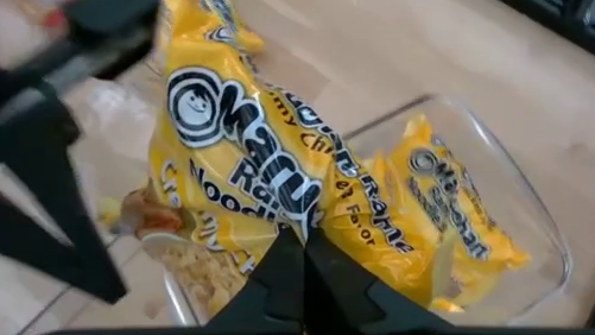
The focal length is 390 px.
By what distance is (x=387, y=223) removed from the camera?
11.2 centimetres

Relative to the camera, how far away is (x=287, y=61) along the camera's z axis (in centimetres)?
40.4

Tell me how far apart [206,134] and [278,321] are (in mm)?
69

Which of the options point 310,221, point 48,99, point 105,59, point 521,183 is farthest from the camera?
point 521,183

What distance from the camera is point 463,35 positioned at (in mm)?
426

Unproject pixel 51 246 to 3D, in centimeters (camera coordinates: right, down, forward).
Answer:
(-9.2, 3.0, 13.7)

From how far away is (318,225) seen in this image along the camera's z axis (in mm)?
105

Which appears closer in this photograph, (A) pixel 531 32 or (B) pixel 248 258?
(B) pixel 248 258

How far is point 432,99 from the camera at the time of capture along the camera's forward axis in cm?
40.1

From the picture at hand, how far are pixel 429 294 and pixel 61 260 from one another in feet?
0.43

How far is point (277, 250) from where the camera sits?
0.09 m

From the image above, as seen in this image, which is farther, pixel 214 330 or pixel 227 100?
pixel 227 100

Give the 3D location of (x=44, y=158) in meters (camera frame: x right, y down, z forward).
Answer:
(-0.093, -0.003, 0.135)

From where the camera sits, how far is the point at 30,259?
0.436ft

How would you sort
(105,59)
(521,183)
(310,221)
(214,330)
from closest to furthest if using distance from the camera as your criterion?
1. (214,330)
2. (310,221)
3. (105,59)
4. (521,183)

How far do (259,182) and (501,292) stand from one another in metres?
0.33

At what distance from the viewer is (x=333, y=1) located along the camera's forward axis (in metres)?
0.43

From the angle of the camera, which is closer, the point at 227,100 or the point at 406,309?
the point at 406,309

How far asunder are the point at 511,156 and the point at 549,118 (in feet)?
0.20

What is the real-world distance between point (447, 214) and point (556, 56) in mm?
262

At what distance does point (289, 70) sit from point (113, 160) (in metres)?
0.20

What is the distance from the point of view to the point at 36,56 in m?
0.14

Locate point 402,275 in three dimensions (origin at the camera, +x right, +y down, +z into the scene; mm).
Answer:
(29, 30, 107)
